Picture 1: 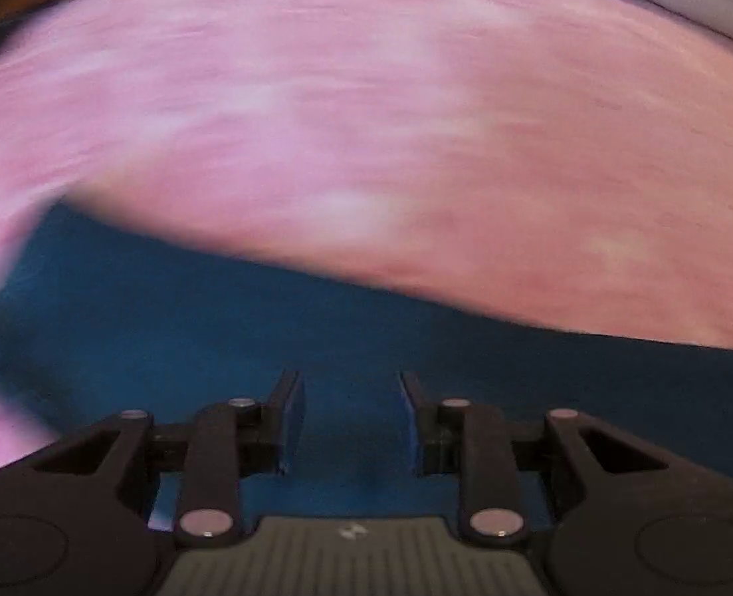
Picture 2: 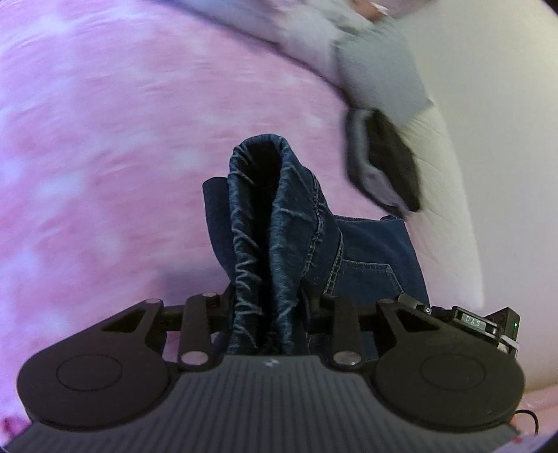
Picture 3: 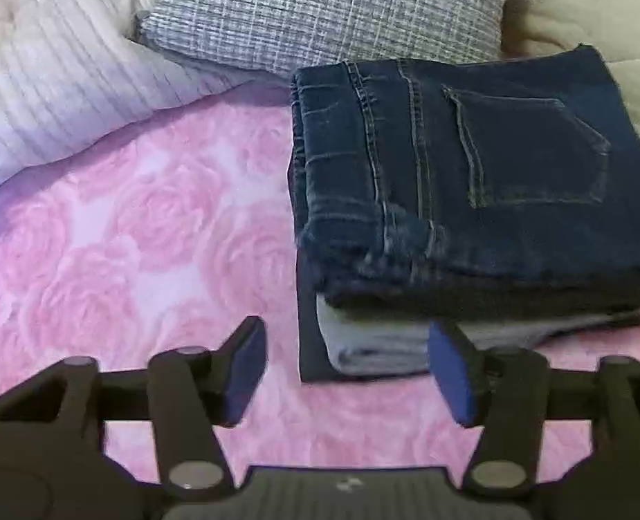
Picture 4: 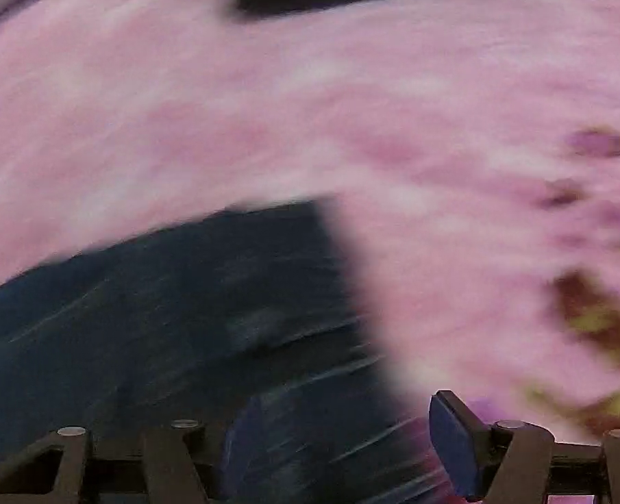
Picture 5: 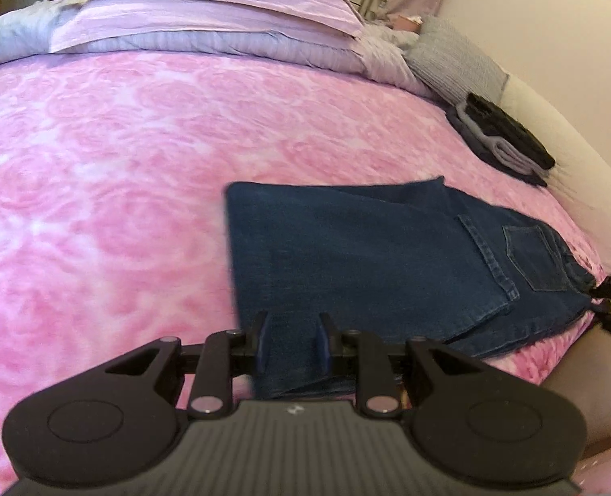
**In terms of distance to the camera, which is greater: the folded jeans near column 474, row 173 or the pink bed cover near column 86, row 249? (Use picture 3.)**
The pink bed cover

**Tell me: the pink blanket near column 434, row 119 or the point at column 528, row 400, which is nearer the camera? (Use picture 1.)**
The point at column 528, row 400

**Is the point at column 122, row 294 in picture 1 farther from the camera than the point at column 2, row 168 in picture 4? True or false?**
False

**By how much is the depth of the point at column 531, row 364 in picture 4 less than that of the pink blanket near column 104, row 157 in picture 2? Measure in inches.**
1.4 inches

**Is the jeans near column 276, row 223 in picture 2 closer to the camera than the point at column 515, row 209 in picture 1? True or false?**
True

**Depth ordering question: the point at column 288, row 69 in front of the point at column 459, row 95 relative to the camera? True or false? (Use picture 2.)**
True

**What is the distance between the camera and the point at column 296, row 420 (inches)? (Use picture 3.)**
17.1 inches

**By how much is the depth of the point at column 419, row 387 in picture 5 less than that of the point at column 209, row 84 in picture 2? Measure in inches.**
12.5 inches

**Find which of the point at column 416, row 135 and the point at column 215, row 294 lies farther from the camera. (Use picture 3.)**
The point at column 215, row 294

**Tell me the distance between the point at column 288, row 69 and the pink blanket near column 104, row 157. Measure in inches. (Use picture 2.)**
20.3 inches

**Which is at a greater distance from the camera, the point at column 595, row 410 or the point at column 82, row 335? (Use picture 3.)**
The point at column 82, row 335

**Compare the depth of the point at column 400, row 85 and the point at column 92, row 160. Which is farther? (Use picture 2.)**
The point at column 400, row 85

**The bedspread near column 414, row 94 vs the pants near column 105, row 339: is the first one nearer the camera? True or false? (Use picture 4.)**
False

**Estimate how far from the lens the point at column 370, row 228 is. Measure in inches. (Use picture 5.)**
10.6 inches

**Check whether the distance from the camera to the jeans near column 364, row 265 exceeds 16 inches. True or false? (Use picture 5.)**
False

